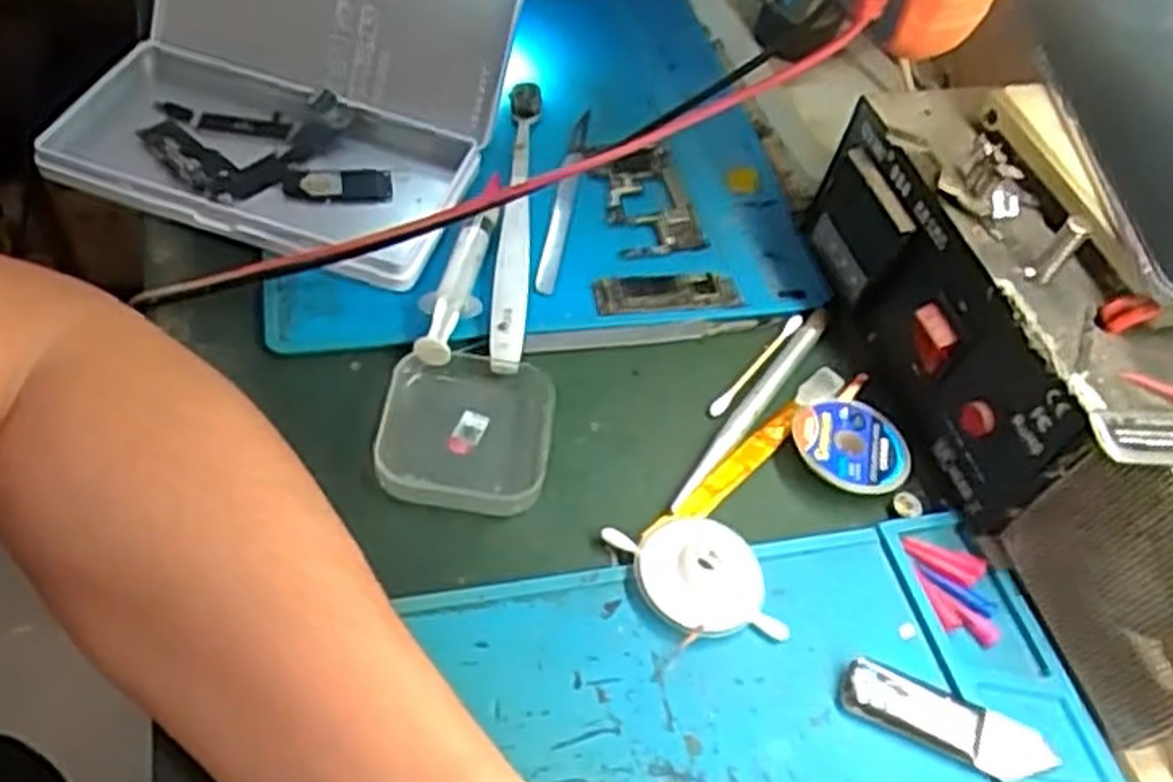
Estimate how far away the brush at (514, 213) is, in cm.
43.1
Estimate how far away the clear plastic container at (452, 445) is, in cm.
36.1
